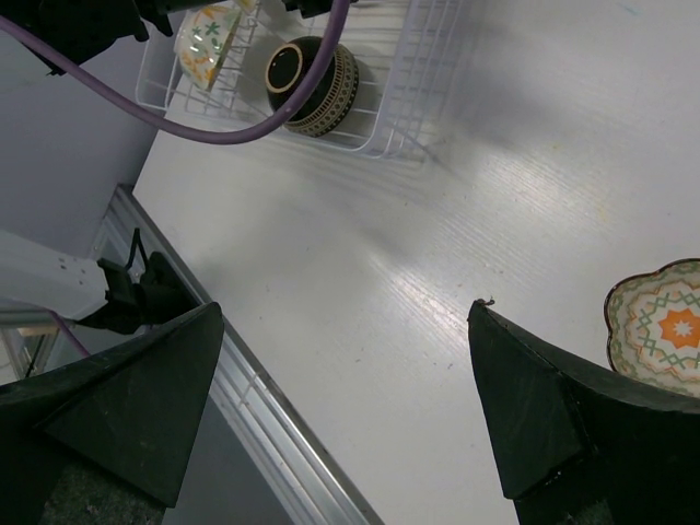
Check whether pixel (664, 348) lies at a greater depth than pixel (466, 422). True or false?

False

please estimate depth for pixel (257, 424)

56.0cm

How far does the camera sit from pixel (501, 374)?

11.4cm

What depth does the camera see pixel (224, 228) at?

62.8cm

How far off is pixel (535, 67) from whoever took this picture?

39.3cm

